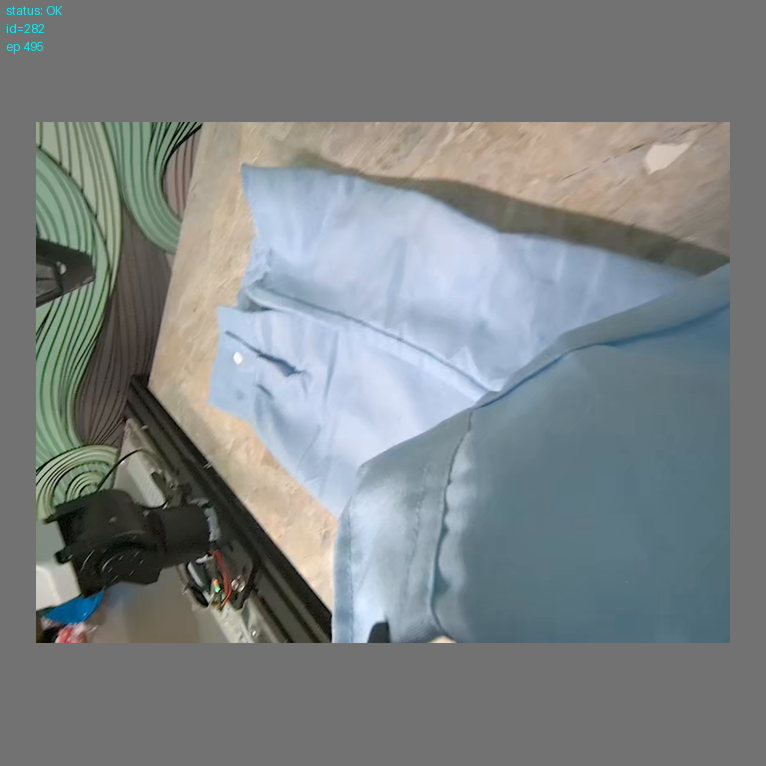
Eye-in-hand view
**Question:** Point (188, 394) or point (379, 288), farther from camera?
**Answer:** point (188, 394)

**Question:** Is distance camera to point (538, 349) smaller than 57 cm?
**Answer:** yes

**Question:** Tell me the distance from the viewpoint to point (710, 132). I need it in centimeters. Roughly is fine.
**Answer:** around 22 cm

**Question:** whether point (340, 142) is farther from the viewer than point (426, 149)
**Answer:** yes

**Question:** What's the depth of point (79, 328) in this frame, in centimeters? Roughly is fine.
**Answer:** around 62 cm

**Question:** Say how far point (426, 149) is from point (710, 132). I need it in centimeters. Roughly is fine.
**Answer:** around 19 cm

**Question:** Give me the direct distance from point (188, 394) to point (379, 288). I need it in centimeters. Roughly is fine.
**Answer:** around 36 cm

